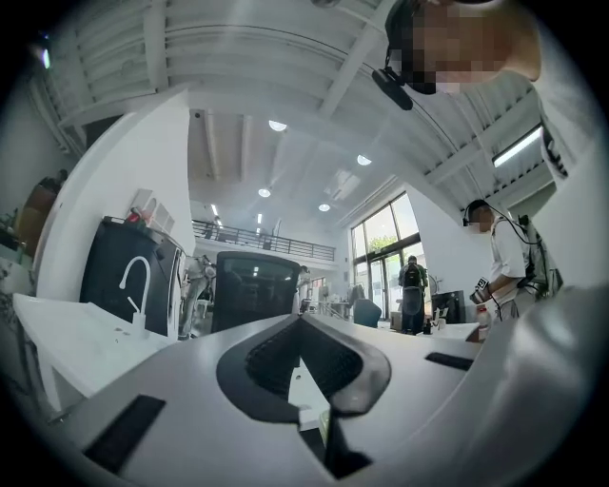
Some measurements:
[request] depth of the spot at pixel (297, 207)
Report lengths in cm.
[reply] Around 644.0 cm.
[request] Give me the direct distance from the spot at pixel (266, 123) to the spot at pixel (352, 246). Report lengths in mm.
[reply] Somewhere around 5862 mm.
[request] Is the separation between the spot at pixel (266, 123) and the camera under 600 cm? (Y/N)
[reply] Y.
